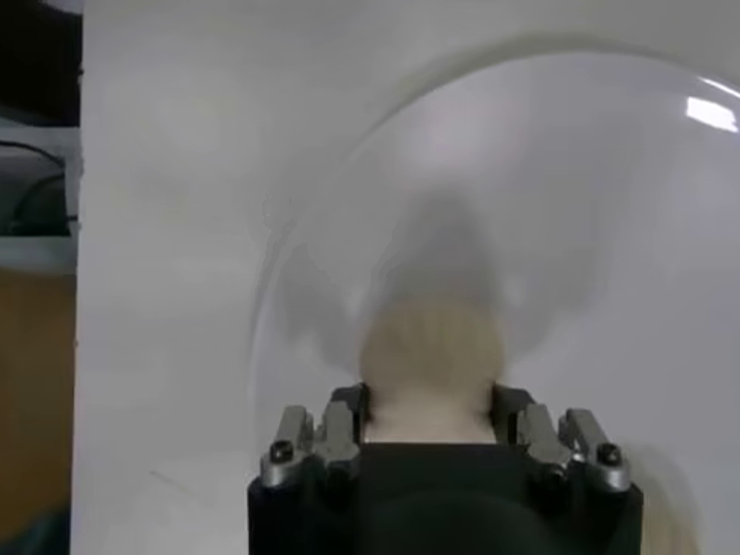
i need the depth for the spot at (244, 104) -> roughly 25.7 cm
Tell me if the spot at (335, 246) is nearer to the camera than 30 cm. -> yes
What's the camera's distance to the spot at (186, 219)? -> roughly 25.6 cm
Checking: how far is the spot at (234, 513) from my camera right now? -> roughly 24.9 cm
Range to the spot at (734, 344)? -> roughly 23.4 cm
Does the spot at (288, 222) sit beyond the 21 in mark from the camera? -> no
